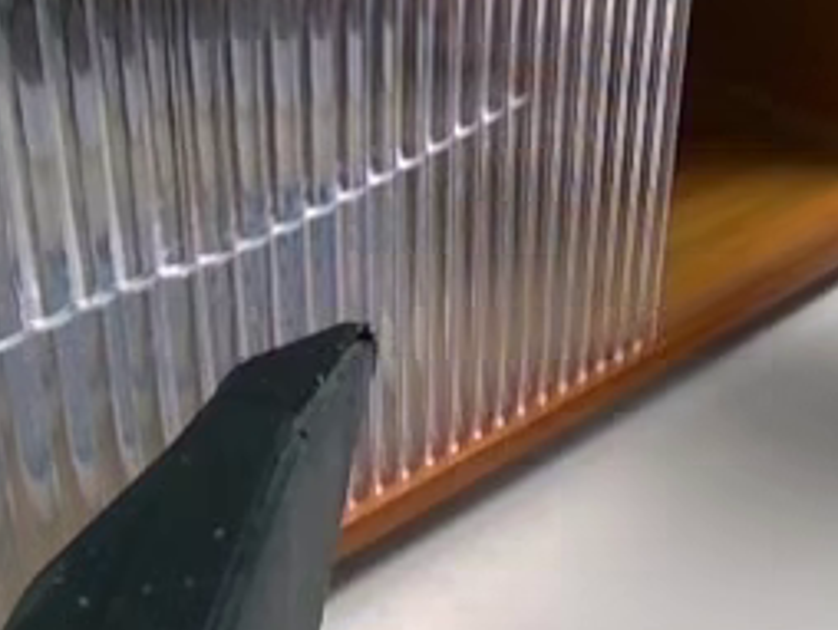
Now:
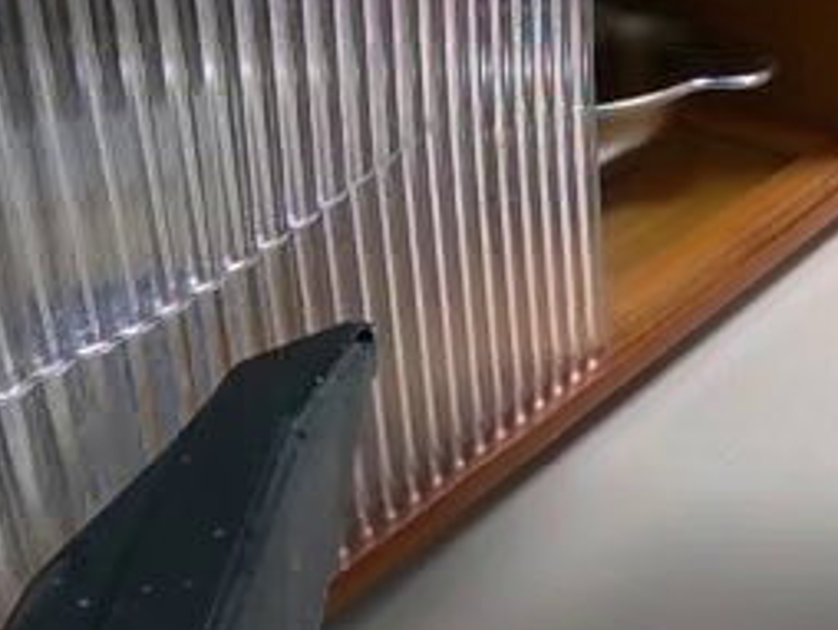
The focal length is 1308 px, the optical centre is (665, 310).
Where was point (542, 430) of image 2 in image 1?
[614, 389]
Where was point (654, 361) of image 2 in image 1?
[728, 340]
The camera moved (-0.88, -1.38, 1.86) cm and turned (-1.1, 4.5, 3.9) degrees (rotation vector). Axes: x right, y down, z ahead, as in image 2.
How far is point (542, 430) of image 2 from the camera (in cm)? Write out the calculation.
In image 1: (614, 389)
Lens distortion: small
With the camera's turn undone = (614, 389) rotated by (1.1, -4.5, -3.9) degrees = (515, 371)
Parallax in y = 371 - 430 = -59 px
Pixels from centre = 371 - 310 = 61 px
Depth = (focal length * move down - pixels from centre * move ahead) / parallax = (1308 * (-1.38) - 61 * 1.86) / (-59) = (-1805.04 - 113.46) / (-59) = -1918.5 / (-59) = 32.5 cm
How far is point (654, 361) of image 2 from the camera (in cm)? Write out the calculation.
In image 1: (728, 340)
Lens distortion: small
With the camera's turn undone = (728, 340) rotated by (1.1, -4.5, -3.9) degrees = (626, 314)
Parallax in y = 314 - 361 = -47 px
Pixels from centre = 314 - 310 = 4 px
Depth = (focal length * move down - pixels from centre * move ahead) / parallax = (1308 * (-1.38) - 4 * 1.86) / (-47) = (-1805.04 - 7.44) / (-47) = -1812.48 / (-47) = 38.6 cm
